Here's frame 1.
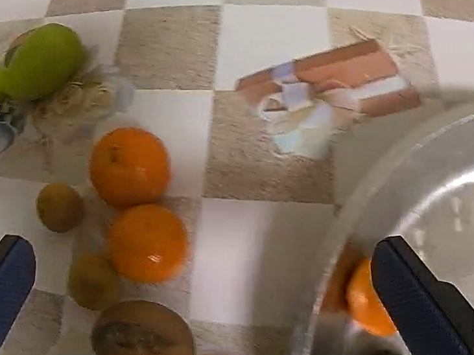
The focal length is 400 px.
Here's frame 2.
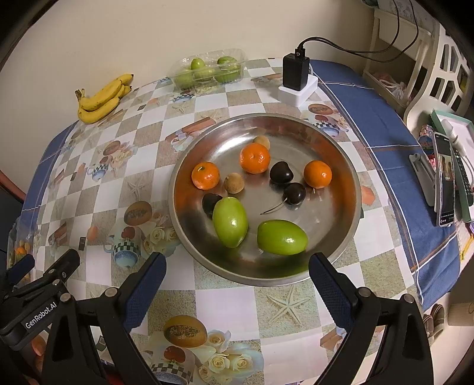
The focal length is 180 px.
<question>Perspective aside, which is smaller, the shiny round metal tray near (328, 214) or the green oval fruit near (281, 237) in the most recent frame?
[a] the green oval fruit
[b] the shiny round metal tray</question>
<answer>a</answer>
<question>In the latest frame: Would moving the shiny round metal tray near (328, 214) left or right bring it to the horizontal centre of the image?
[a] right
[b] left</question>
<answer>b</answer>
